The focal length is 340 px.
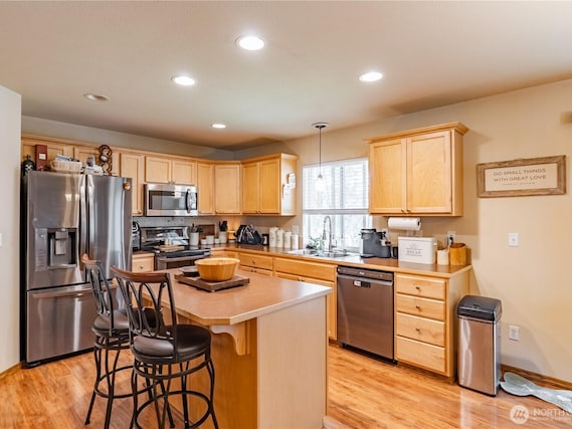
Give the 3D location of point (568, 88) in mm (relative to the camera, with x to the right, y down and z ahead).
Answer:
(2265, -1008, 2759)

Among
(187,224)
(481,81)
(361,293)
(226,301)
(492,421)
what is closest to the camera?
(226,301)

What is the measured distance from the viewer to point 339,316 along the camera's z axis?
3504 millimetres

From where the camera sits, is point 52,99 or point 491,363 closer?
point 491,363

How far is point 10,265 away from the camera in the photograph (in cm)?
291

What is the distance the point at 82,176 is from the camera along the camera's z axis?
10.7ft

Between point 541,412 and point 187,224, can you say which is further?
point 187,224

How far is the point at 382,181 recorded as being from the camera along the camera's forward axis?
3.54m

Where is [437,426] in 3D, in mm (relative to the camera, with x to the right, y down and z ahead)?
(985, 1378, 2220)

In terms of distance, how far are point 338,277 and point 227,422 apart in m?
1.84

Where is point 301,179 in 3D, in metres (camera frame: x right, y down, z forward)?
(0.21, -0.50, 4.78)

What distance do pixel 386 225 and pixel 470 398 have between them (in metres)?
1.83

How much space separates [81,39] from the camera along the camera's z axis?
2.06 m

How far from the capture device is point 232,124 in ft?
13.3

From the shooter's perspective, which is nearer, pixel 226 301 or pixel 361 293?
pixel 226 301

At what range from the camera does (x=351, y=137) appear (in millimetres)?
4202

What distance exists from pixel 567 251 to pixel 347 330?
1974 mm

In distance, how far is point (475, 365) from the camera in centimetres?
265

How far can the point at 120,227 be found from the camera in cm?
355

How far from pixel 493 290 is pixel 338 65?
241cm

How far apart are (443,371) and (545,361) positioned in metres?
0.85

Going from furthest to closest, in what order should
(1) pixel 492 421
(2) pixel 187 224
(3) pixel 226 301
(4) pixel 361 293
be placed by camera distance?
1. (2) pixel 187 224
2. (4) pixel 361 293
3. (1) pixel 492 421
4. (3) pixel 226 301

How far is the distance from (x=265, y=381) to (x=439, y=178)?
2.37 m
